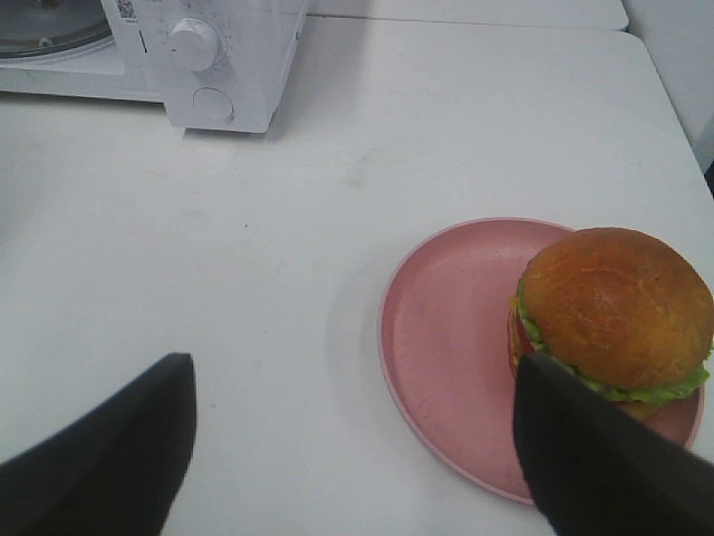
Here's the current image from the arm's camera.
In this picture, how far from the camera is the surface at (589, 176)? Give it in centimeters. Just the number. 51.1
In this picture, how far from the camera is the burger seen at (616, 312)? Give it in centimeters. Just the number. 28.3
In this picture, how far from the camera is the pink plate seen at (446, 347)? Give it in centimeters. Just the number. 38.8
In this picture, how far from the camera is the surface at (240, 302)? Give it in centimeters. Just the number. 41.9
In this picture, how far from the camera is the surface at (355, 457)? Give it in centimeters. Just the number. 34.4
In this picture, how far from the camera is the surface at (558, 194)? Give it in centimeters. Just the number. 49.6
